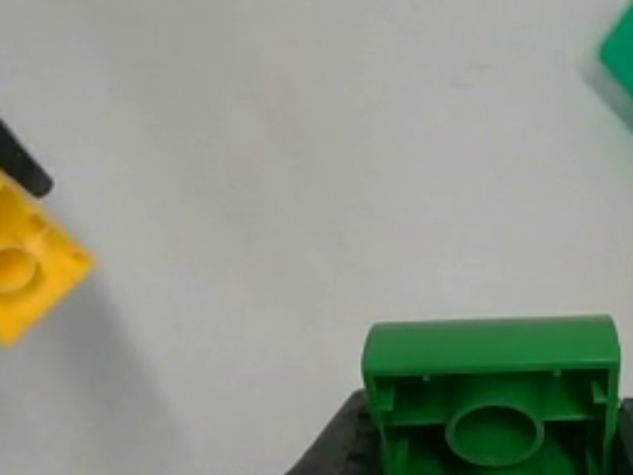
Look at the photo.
How far would I have to move to get from the green brick at column 495, row 451 to pixel column 619, row 201 in a straight line? About 364mm, straight-line.
does the green brick at column 495, row 451 sit further than 50mm away from the lens
Yes or no? Yes.
In this picture, how far from the camera is pixel column 631, row 95? Looks like 471mm.
Is pixel column 557, row 16 less than 1300mm away from where the picture was taken? Yes or no? Yes.
Pixel column 320, row 265 is it farther from camera than pixel column 438, row 394? Yes or no? Yes.
Camera distance of pixel column 436, row 310? Roughly 446mm.
Checking: how far is pixel column 169, row 357 from my camera right now? 453mm, roughly.
Please give distance of pixel column 320, row 265 from pixel column 438, row 394. roughly 342mm
